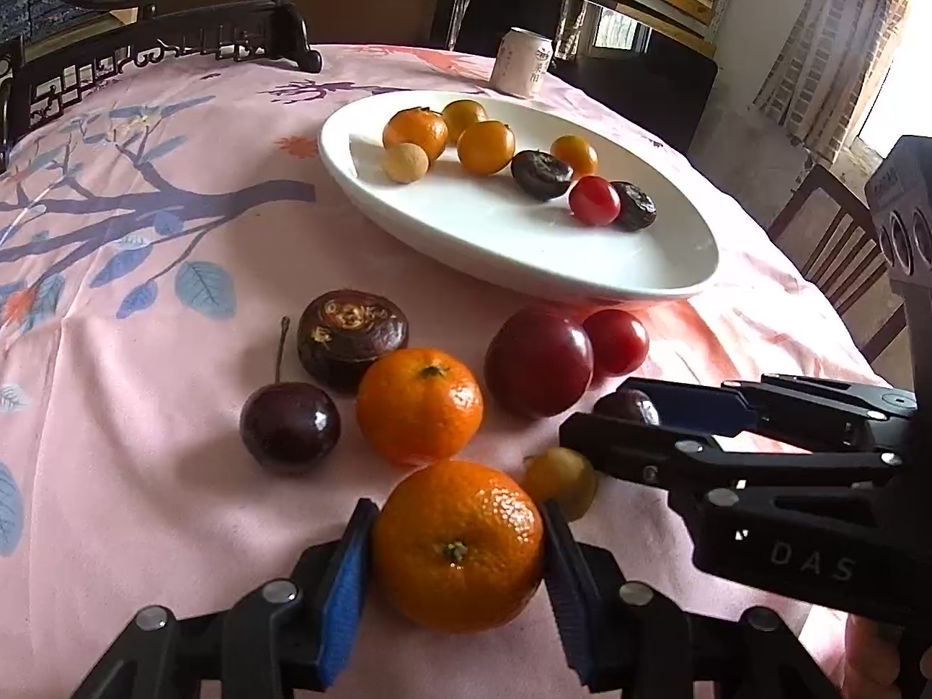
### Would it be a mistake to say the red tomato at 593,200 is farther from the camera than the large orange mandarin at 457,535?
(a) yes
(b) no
b

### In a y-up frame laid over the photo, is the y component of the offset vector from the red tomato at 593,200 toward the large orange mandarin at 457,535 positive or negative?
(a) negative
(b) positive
a

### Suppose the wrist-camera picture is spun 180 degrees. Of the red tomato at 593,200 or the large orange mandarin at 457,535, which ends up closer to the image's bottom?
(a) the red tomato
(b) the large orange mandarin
a

